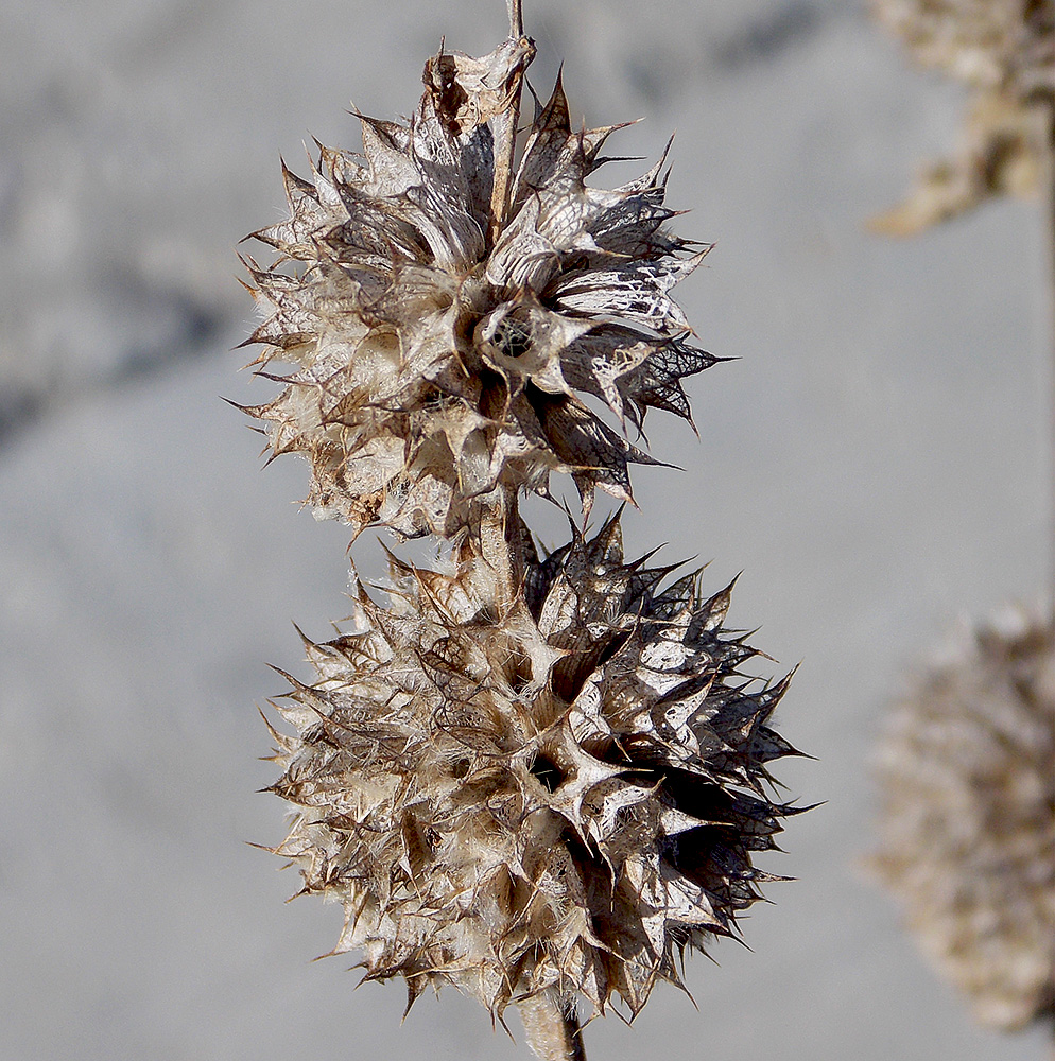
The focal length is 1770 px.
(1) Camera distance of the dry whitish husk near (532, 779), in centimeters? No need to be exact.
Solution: roughly 10 cm
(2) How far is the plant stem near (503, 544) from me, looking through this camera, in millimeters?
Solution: roughly 105 mm
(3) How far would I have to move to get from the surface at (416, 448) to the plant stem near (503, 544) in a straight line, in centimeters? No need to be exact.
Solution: roughly 1 cm
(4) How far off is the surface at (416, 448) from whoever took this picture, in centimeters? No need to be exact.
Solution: roughly 10 cm
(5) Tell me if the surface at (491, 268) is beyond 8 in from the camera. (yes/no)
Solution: no
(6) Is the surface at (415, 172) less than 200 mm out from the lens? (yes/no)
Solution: yes
